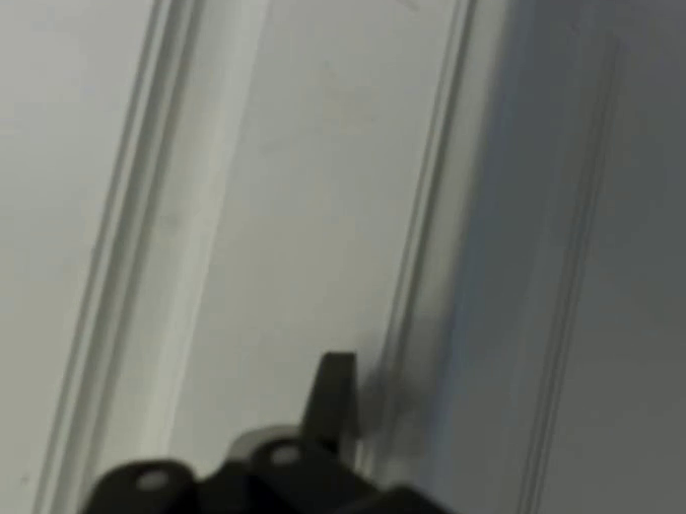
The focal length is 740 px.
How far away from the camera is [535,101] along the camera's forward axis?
38.6cm

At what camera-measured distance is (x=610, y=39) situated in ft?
1.313

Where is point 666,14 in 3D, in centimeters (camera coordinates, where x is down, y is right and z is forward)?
(-13.8, 18.3, 41.1)

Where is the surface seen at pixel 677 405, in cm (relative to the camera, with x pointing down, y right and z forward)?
(8.3, 18.8, 39.8)

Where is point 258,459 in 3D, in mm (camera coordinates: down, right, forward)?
(31, -13, 115)

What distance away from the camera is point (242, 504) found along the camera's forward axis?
0.113 m

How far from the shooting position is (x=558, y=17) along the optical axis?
1.289 feet

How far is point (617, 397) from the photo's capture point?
1.277 ft

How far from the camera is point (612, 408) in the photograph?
0.388 m

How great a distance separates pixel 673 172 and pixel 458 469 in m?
0.205

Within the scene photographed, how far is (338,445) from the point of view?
0.415ft

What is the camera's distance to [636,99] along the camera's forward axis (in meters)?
0.402

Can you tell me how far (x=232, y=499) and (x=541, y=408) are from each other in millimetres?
294

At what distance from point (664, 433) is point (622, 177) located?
145 mm

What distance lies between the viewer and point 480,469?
0.369 m

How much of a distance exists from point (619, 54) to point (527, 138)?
0.077 metres
